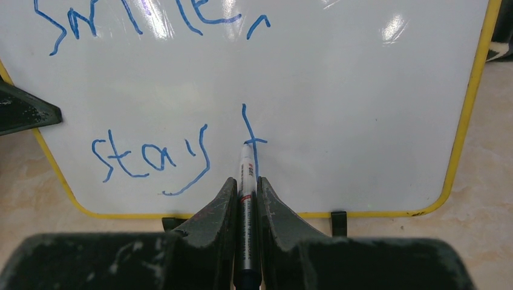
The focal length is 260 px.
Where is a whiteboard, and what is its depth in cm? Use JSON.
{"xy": [340, 74], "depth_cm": 18.0}
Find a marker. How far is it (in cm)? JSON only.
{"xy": [246, 267], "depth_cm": 8.4}
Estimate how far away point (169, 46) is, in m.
0.186
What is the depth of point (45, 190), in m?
0.318
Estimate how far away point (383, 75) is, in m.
0.176
